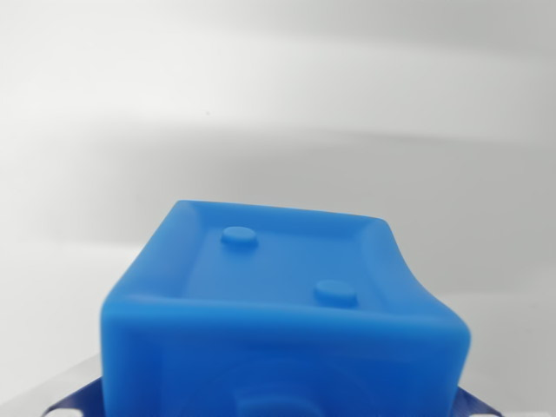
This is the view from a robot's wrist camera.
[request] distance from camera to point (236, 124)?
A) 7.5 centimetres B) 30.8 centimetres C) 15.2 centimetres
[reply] C) 15.2 centimetres
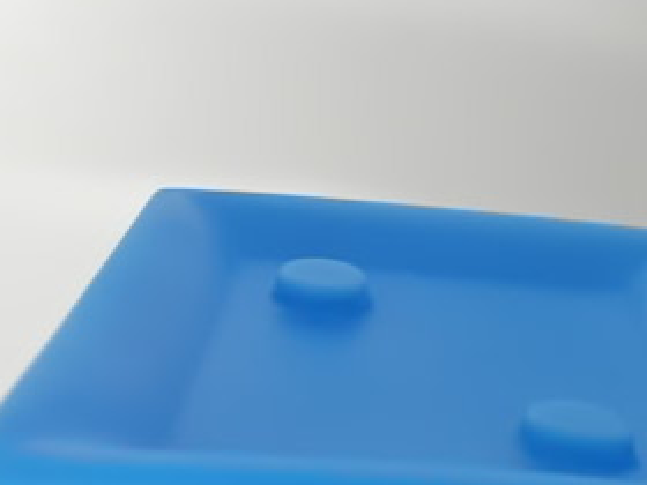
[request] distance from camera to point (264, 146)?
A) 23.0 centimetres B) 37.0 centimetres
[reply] A) 23.0 centimetres
